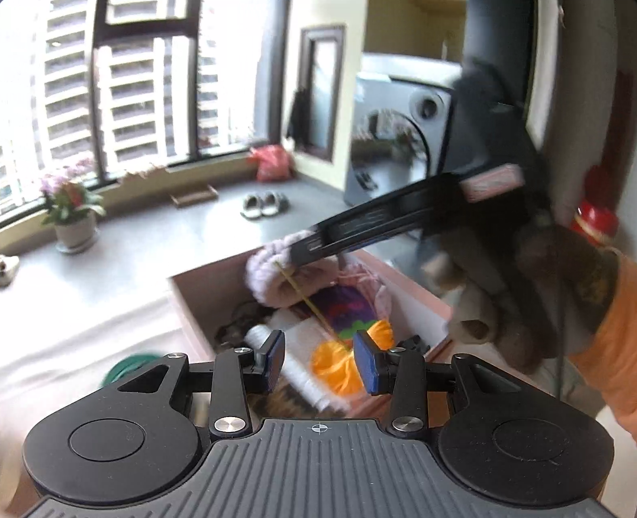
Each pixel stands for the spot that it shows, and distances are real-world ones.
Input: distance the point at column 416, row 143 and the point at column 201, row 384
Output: 1.54 meters
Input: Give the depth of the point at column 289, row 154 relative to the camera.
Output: 2.27 meters
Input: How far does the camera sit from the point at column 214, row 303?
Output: 0.27 meters
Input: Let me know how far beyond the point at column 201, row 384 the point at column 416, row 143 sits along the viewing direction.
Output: 1.31 meters
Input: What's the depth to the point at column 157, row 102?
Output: 1.63 meters
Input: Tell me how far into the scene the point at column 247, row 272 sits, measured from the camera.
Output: 0.28 meters
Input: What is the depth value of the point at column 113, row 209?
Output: 1.65 meters
